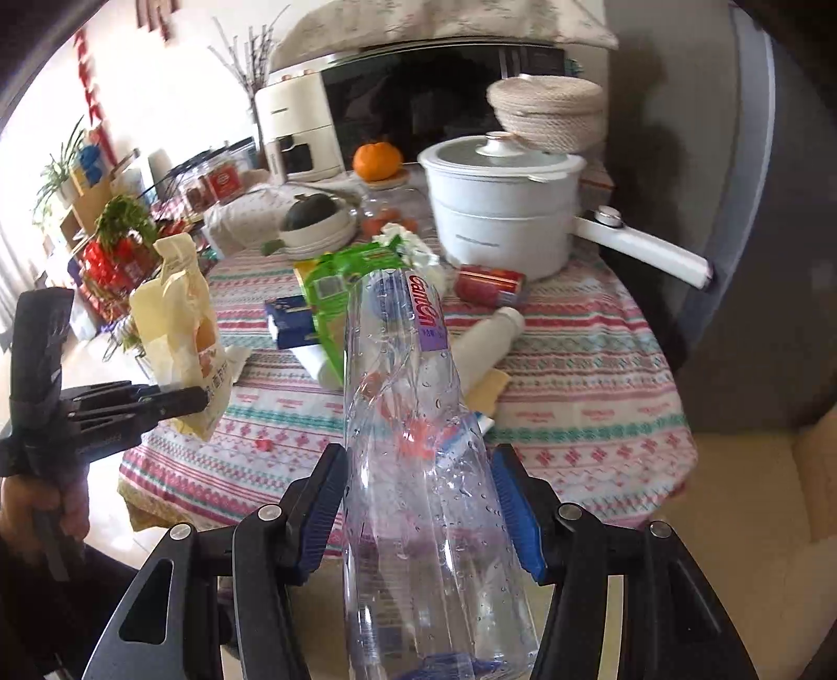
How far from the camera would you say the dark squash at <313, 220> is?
0.532 m

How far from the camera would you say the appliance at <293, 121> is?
0.530 m

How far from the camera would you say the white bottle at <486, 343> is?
0.333 m

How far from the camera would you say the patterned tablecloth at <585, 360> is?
0.341 m

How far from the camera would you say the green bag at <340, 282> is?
0.347 m

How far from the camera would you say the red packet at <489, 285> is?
0.387 m

